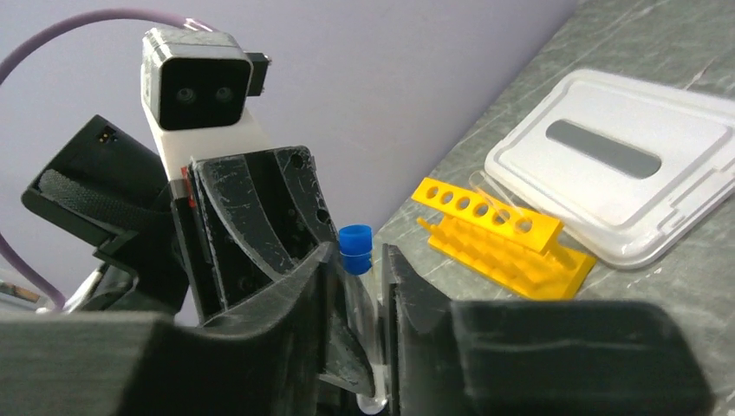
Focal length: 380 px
Prompt: State the distance between the gripper fingertips and the small blue cap @ x=355, y=234.
Response: 1.2 cm.

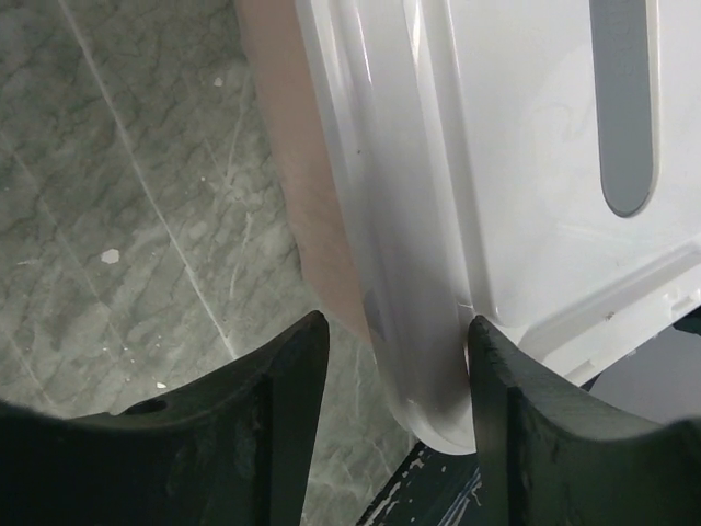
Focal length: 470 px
Prompt: State the distance between the gripper fingertips and the white plastic storage-box lid @ x=548, y=203.
Response: 6.2 cm.

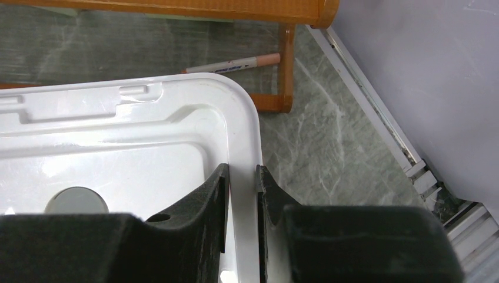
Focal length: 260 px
Prompt: State the distance between the gripper fingertips and the marker @ x=269, y=59.
Response: 21.0 cm.

